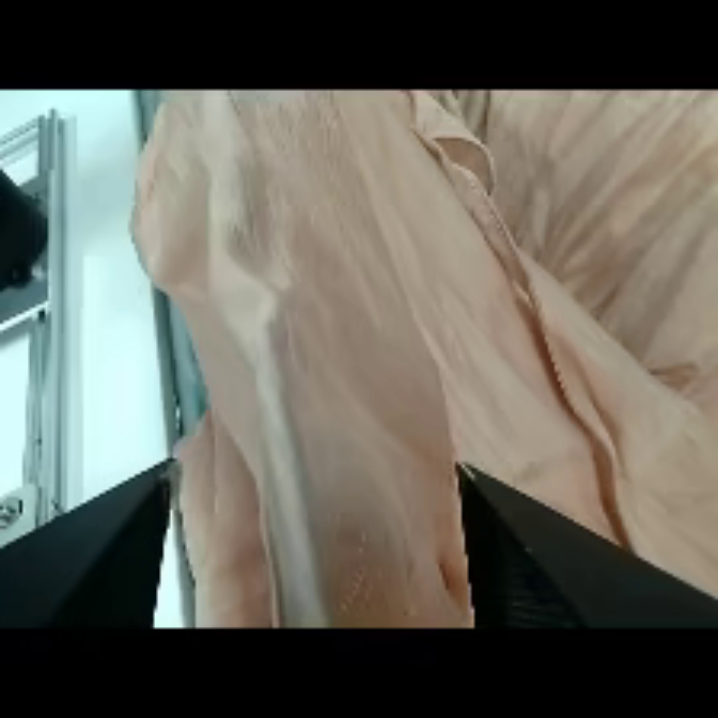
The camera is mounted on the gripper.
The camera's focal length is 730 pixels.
Q1. Pixel (88, 155) closer than pixel (565, 418)? True or false?
A1. false

Q2. In the actual world, pixel (27, 482) is how far from pixel (165, 450)?
A2. Roughly 4.3 in.

Q3. Which one's further back, pixel (713, 370) or pixel (27, 482)?
A3. pixel (27, 482)

